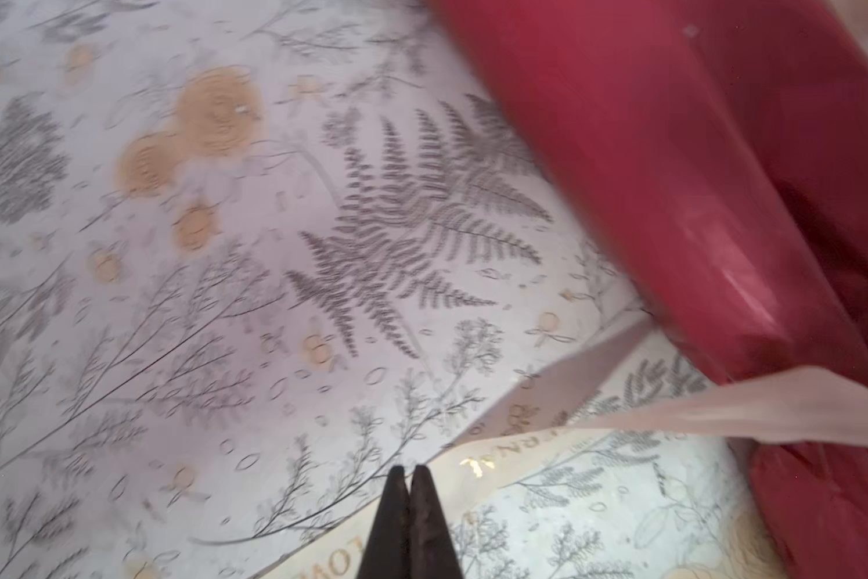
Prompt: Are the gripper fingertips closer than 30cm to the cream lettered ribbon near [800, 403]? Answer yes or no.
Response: yes

